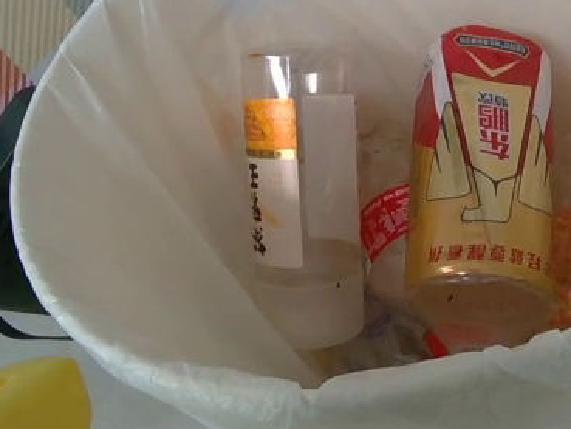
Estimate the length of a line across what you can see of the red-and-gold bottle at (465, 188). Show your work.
Physical size: about 6.2 cm
Edges: (411, 189), (550, 187)
Size in the image = sqrt((550 - 411)^2 + (189 - 187)^2) = 139 px
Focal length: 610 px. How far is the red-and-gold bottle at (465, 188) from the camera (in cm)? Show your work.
Depth = focal length * physical size / size in the image = 610 * 6.2 / 139 = 27.2 cm
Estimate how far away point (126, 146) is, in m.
0.25
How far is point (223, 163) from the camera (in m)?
0.32
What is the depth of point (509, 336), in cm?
26.6
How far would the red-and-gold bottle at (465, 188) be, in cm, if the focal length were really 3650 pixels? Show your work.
Depth = focal length * physical size / size in the image = 3650 * 6.2 / 139 = 162.8 cm
